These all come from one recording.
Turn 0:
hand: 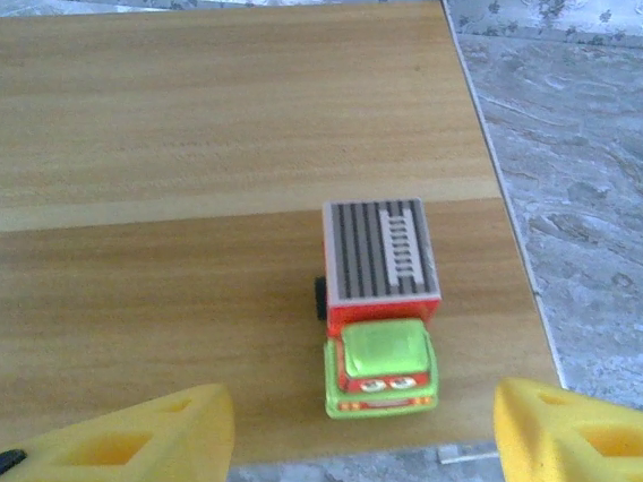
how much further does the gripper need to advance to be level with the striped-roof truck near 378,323 1.8 centimetres
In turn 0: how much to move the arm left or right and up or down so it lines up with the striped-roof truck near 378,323 right by 0.4 centimetres / up by 0.7 centimetres
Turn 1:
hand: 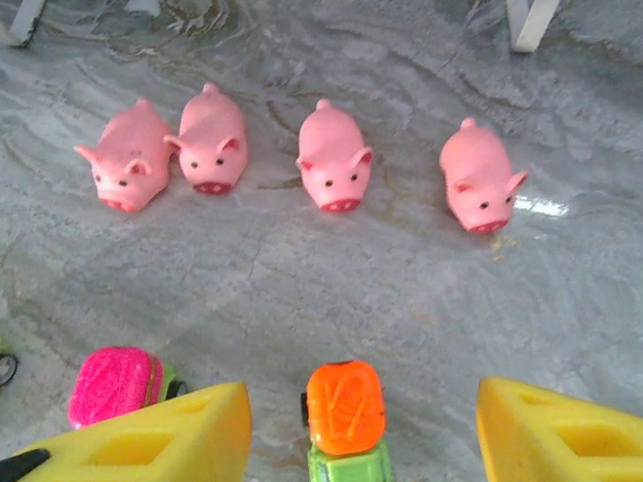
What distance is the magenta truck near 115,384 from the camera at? 14.9 centimetres
